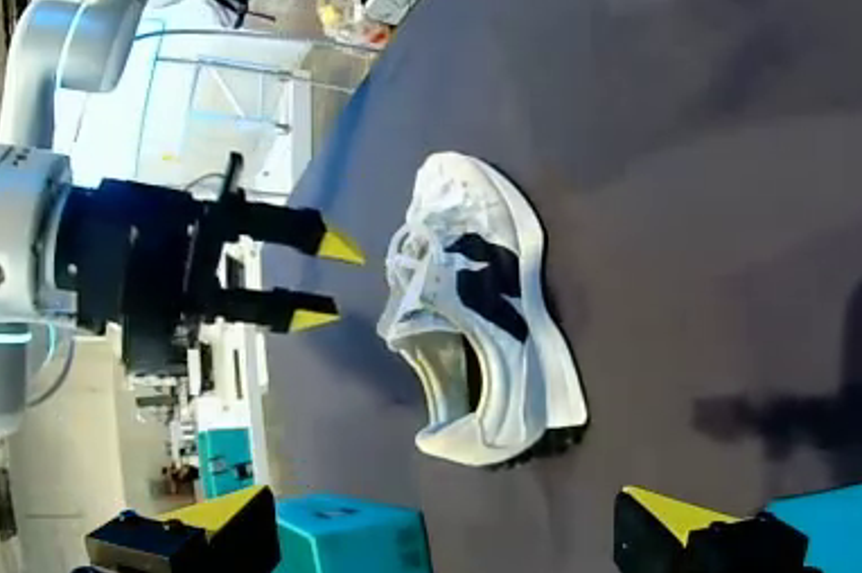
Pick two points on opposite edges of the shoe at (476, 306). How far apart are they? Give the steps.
Actual size ~ 13.2 cm
Edges: (378, 331), (542, 291)
Size in the image = sqrt((542 - 378)**2 + (331 - 291)**2) = 169 px
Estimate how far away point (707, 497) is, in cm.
26.3
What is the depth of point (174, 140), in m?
3.268
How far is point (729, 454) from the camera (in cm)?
25.3
